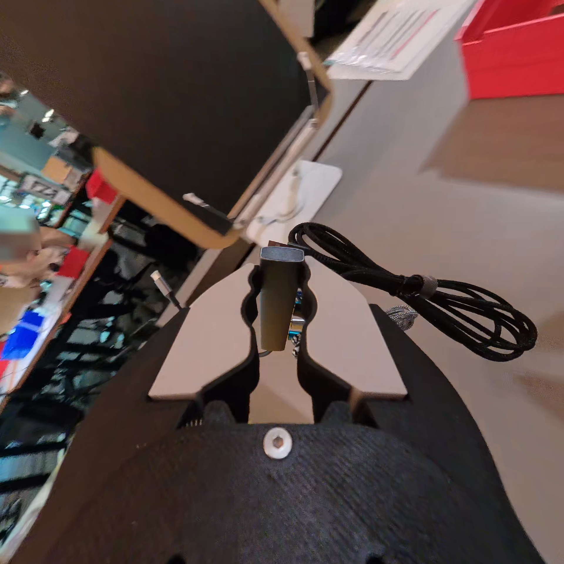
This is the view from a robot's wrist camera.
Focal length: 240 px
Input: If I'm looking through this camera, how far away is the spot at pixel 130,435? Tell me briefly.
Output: The camera is 5.5 cm from the spot at pixel 130,435.
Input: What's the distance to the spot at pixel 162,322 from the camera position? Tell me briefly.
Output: About 70.5 cm.
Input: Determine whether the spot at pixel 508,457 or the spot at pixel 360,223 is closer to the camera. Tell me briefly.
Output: Looks like the spot at pixel 508,457.
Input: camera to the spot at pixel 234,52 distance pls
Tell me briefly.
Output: Around 33.1 cm.
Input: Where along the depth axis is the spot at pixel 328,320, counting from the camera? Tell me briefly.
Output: Estimated at 8.7 cm.
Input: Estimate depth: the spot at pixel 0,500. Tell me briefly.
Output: Somewhere near 285.5 cm.
